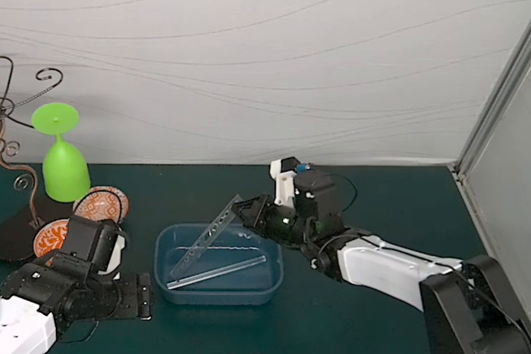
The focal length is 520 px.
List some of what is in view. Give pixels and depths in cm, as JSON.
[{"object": "green plastic goblet", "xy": [66, 178], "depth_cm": 92.1}, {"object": "metal wire cup stand", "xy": [13, 237], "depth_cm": 107.4}]
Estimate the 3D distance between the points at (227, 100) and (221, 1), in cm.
23.6
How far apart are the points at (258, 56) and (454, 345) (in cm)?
69.5
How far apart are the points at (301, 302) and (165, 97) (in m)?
0.519
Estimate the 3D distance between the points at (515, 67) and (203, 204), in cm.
68.7
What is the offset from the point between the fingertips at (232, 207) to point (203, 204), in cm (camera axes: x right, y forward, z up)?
-5.3, 16.8, 0.9
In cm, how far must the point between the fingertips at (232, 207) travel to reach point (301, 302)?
24.0
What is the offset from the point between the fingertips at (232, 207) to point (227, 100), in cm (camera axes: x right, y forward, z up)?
0.0, 17.5, 23.6
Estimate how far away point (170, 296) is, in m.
0.997
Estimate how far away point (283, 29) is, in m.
0.996
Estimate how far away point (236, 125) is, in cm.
118.9
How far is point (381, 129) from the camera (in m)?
1.203
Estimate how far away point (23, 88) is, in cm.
91.2
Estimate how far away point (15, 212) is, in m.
1.121
